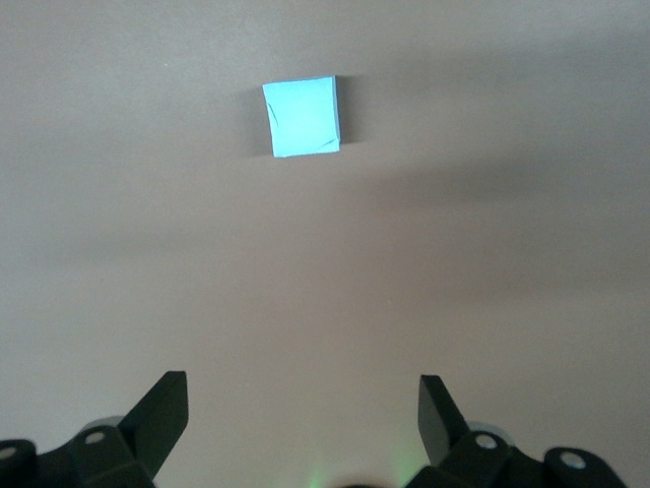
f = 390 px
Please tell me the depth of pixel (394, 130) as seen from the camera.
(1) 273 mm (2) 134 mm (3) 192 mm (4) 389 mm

(4) 389 mm

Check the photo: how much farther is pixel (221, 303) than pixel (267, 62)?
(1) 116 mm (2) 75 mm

(1) 116 mm

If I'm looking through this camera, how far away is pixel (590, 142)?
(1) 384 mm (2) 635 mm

(1) 384 mm

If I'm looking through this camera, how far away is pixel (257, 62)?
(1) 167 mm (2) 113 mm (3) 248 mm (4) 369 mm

(4) 369 mm

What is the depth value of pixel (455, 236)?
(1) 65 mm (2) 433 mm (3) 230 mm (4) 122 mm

(2) 433 mm

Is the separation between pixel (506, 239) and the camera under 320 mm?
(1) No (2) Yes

(1) No

